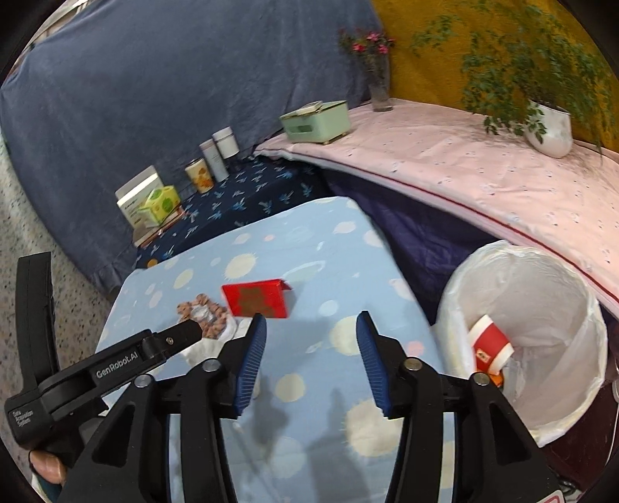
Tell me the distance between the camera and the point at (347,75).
91.4 centimeters
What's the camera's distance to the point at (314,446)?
17.8 centimeters
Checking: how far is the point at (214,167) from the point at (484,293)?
100.9 centimeters
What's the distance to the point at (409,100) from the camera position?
91.7 centimeters
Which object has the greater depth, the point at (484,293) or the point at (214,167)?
The point at (214,167)
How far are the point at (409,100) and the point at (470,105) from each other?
57.9 centimeters
